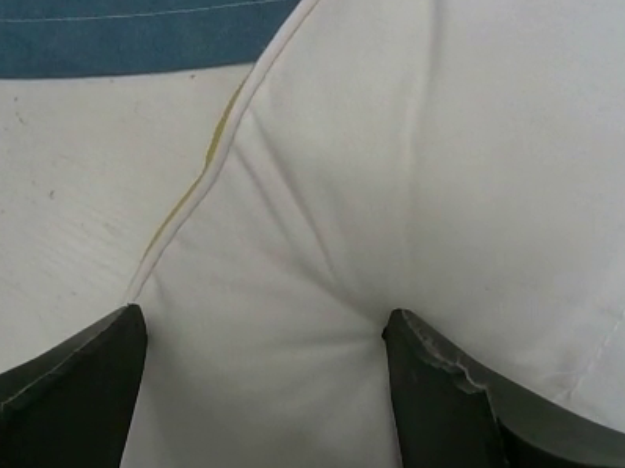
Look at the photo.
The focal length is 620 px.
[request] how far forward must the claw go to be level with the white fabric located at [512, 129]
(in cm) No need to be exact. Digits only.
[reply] 5
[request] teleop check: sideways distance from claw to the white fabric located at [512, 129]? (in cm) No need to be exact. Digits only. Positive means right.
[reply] +6
